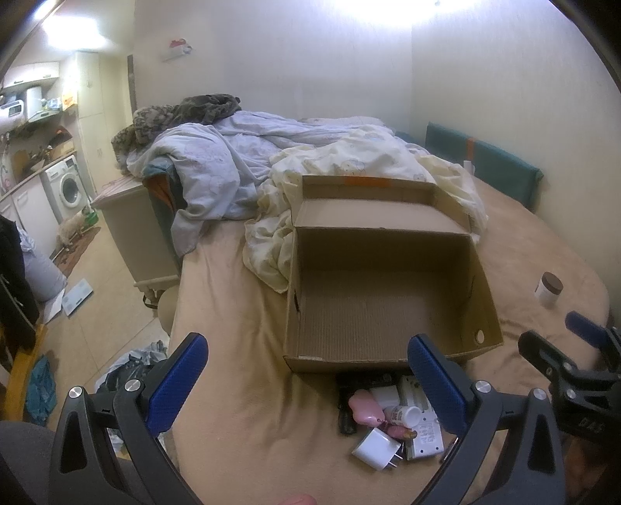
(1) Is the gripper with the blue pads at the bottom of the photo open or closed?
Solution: The gripper is open.
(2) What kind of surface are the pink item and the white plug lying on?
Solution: They are lying on a bed covered with a tan sheet.
(3) Give an estimate of the distance between the white charger plug at column 377, row 447 and the open cardboard box at column 388, row 311. I need it in millimetres. Leave out the unit.
Solution: 213
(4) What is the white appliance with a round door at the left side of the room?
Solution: A washing machine
(5) In terms of distance to the camera, which is greater: the rumpled duvet at column 349, row 163 or the white charger plug at column 377, row 447?
Solution: rumpled duvet
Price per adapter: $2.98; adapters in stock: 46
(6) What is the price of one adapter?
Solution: $2.98
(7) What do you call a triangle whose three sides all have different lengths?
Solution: It is called a scalene triangle.
